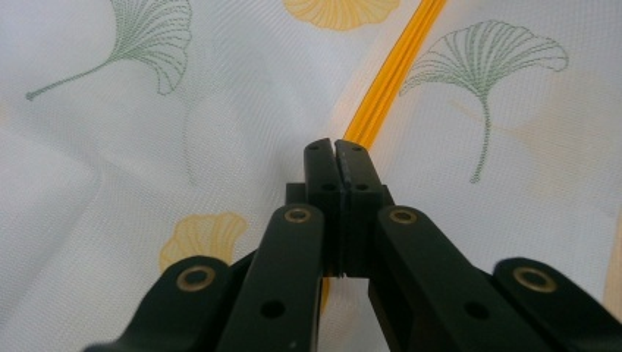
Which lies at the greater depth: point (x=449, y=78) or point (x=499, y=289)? Point (x=449, y=78) sits farther back.
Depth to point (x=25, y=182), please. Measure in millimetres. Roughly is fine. Point (x=25, y=182) sits about 100 mm away.
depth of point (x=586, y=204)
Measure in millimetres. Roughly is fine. The depth is 129 mm.
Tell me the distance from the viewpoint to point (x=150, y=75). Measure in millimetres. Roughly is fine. 117 mm from the camera.
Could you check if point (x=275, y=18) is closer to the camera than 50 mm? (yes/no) No
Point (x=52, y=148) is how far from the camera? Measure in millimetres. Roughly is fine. It's 104 mm away.
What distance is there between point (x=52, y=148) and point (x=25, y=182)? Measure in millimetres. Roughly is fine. ~13 mm
